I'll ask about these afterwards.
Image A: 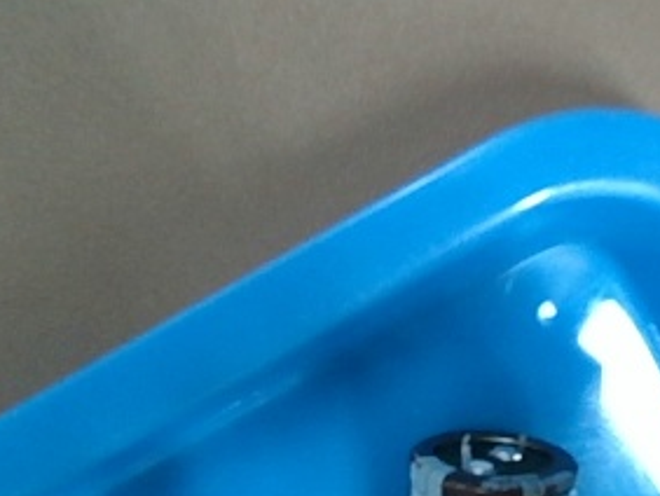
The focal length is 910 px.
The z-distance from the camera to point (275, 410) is 0.173 m.
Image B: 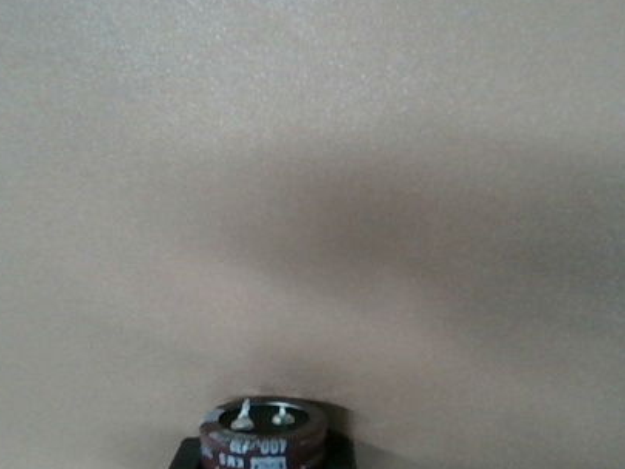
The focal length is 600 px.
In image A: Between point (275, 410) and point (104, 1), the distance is 0.080 m.
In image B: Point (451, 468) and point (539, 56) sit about 0.100 m from each other.
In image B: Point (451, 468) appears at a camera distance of 0.149 m.
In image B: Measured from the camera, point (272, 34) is 0.141 m away.
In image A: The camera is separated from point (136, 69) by 0.171 m.
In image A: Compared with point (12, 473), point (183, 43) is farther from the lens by 0.022 m.
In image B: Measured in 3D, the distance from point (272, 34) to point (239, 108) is 0.018 m.
